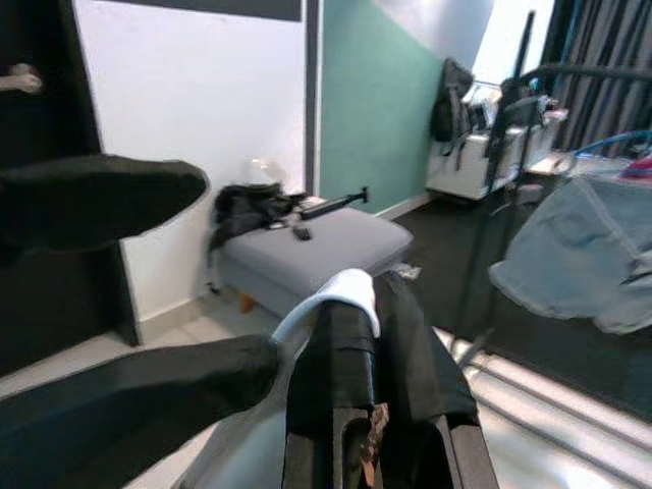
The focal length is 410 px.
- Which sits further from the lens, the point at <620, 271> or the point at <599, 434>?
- the point at <599, 434>
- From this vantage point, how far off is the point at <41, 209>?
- 14.2 cm
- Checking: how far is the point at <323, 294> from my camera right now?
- 9.6 cm
